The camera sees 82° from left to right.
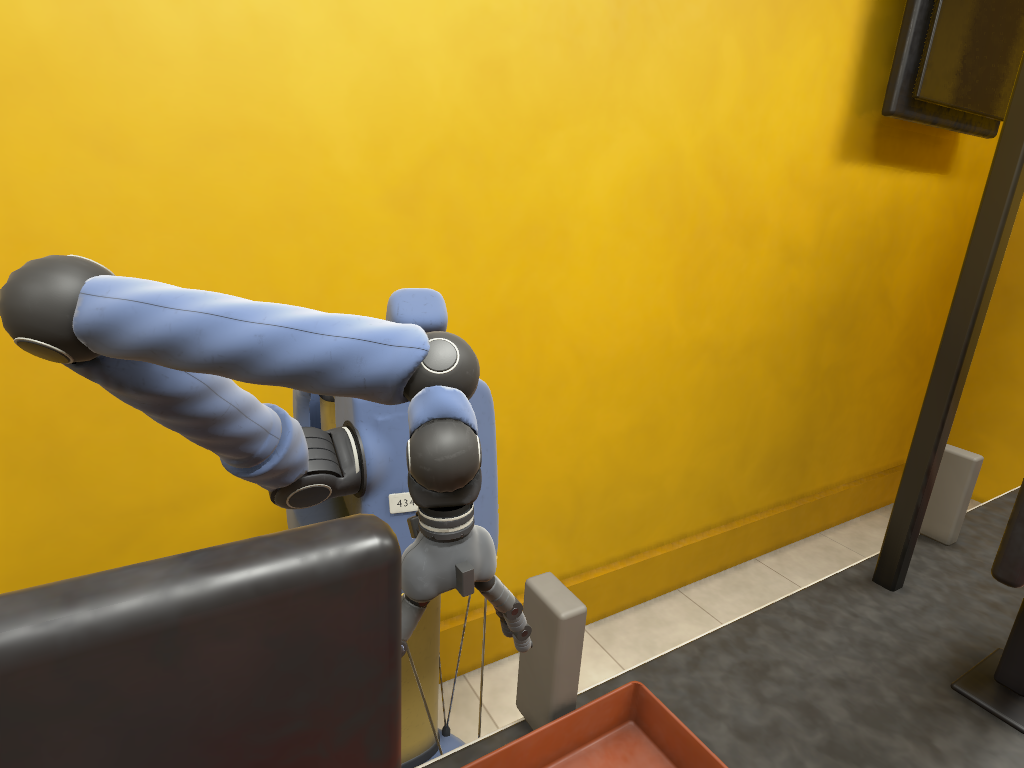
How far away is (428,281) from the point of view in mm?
1859

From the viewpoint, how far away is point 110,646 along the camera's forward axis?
10.88 inches

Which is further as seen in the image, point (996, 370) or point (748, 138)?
point (996, 370)

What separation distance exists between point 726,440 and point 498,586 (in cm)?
248.5

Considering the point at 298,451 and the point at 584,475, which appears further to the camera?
the point at 584,475

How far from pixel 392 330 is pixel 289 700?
14.54 inches

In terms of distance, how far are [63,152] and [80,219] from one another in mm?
144

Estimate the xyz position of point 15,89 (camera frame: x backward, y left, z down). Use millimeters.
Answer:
(-1251, 1048, -622)

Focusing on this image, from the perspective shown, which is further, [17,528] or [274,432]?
[17,528]

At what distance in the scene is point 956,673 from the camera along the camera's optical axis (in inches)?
52.22

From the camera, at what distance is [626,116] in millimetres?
2060

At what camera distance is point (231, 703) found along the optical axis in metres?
0.32

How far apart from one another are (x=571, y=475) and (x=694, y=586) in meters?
1.11

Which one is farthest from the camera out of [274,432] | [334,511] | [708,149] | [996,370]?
[996,370]

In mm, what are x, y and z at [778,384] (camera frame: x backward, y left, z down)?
(-3003, -1351, 3)

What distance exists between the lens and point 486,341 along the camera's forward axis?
2.03 m

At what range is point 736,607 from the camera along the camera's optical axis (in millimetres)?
2872

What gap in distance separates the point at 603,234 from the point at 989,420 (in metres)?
3.52

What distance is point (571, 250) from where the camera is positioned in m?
2.11

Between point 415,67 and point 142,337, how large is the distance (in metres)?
1.33

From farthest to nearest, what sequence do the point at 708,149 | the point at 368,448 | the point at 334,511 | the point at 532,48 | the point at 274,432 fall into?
the point at 708,149 > the point at 532,48 > the point at 334,511 > the point at 368,448 > the point at 274,432

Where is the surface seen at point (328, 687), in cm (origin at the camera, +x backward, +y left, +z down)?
(-34.7, 10.8, 17.8)

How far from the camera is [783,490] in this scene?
131.04 inches
